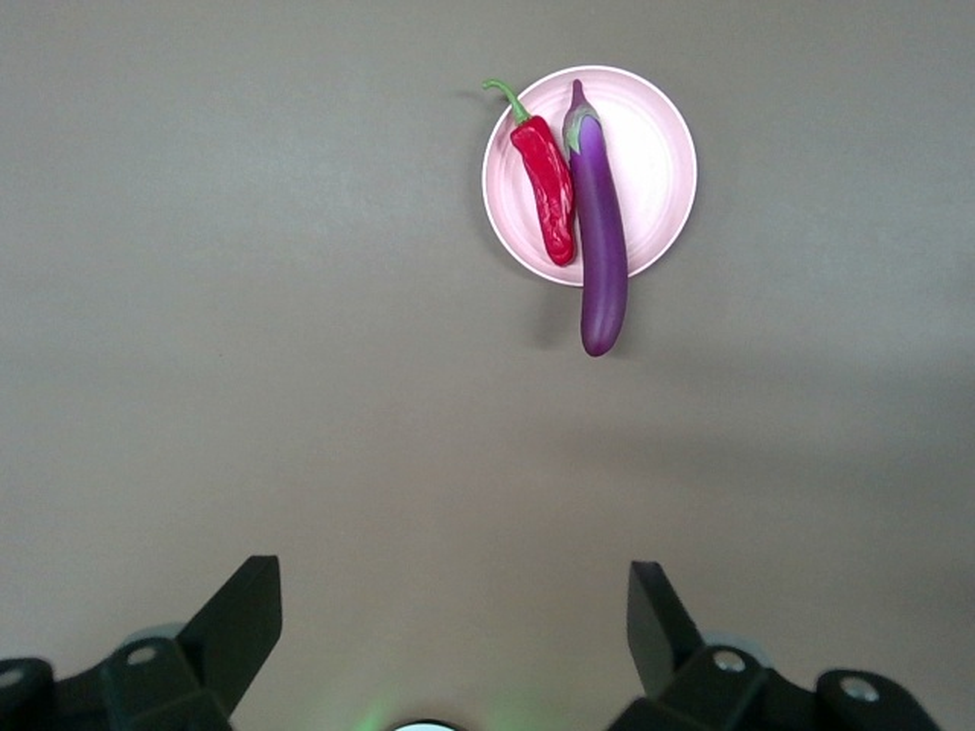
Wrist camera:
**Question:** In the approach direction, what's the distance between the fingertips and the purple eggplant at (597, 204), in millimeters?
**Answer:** around 376 millimeters

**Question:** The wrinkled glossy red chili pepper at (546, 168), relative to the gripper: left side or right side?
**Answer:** right

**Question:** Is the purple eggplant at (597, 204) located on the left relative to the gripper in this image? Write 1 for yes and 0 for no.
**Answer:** 0

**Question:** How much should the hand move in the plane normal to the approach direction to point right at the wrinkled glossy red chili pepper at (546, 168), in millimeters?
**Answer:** right by 58 millimeters and up by 213 millimeters

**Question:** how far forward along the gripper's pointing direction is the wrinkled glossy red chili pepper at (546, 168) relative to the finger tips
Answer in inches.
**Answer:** around 15.3 inches

